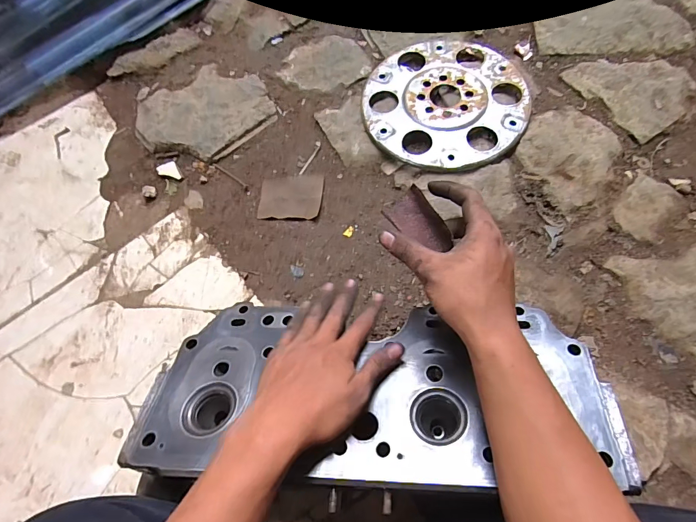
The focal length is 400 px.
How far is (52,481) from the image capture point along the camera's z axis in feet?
1.695

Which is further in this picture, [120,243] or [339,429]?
[120,243]

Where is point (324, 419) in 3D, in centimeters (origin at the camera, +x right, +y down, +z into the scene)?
(-1.8, 12.5, 31.8)

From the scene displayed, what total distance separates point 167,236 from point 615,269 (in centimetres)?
64.4

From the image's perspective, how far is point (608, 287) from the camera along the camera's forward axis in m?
0.504

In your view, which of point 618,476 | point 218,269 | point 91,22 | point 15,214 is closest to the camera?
point 618,476

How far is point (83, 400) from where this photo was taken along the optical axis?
1.816ft

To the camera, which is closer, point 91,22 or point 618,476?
point 618,476

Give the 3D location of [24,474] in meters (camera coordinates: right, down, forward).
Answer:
(-0.391, 0.260, 0.525)

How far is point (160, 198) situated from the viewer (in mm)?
656

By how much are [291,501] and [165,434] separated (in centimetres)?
18.4

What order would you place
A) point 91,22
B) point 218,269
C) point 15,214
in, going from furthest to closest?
point 91,22
point 15,214
point 218,269

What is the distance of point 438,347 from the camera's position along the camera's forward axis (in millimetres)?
388

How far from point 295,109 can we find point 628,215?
0.542 m

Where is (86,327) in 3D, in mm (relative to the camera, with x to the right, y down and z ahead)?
(-359, 93, 590)

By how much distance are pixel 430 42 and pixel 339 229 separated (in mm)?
367

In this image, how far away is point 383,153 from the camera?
0.619 metres

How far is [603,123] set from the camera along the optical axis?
1.913 ft

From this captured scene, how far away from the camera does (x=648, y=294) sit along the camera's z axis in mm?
487

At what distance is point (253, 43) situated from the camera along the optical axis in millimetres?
728

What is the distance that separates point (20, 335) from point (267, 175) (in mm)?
409

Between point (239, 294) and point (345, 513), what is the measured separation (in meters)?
0.307

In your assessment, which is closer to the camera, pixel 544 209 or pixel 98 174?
pixel 544 209
